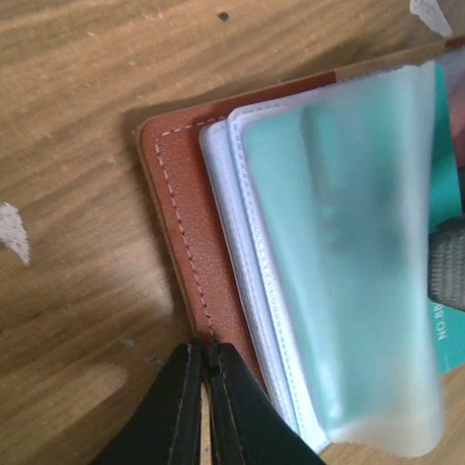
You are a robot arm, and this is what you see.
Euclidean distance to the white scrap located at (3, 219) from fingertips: 6 centimeters
